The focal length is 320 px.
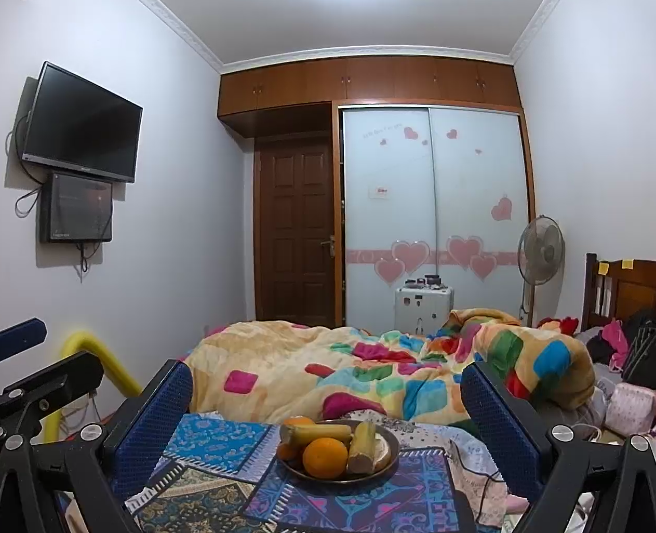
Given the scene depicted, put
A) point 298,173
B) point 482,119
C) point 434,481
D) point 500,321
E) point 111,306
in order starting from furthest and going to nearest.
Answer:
point 298,173 → point 482,119 → point 111,306 → point 500,321 → point 434,481

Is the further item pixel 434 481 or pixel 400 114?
pixel 400 114

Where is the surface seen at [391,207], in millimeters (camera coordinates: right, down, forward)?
(466, -439, 2313)

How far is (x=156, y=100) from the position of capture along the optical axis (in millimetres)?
1624

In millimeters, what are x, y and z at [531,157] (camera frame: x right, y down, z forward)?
(1587, -864, 2039)

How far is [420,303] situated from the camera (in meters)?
1.929

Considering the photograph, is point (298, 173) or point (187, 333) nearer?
point (187, 333)

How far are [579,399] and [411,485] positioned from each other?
24.18 inches

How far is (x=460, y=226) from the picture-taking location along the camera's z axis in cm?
221.3

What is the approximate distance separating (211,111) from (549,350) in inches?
108.23

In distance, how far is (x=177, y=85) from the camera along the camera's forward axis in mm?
1816

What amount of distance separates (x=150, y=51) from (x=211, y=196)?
129.7 centimetres

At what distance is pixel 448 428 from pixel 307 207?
2.590 metres

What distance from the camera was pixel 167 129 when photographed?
1.794 m

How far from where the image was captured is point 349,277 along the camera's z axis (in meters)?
2.392

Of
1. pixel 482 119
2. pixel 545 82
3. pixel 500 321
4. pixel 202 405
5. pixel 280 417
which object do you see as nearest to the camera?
pixel 280 417

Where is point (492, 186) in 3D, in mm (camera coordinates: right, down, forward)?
(1240, -608, 2149)

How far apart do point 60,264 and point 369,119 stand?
2.247 meters

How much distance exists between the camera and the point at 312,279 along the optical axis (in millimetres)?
3028

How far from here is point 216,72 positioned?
2354 mm

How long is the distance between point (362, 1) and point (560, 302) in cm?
240.2

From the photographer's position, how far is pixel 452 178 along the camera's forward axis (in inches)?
86.96

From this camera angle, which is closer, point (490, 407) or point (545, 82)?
point (490, 407)
